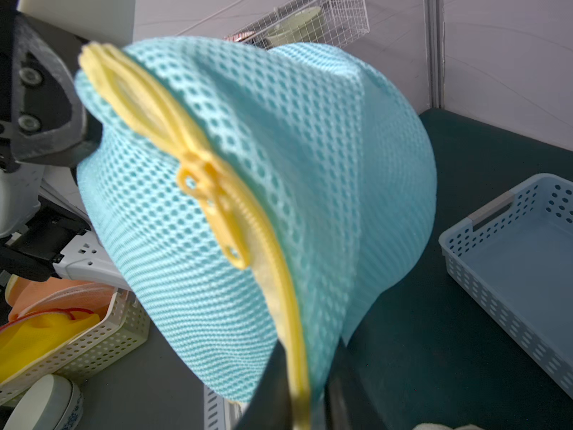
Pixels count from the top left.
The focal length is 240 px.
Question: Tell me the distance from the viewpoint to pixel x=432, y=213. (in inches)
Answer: 4 in from the camera.

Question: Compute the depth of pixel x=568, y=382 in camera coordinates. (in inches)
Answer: Maybe 10 in.

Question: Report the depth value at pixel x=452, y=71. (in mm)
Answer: Maybe 655 mm.

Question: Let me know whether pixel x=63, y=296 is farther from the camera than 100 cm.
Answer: nope

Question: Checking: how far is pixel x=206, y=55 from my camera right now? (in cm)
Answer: Its depth is about 6 cm.

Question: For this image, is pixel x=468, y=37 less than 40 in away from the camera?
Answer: yep

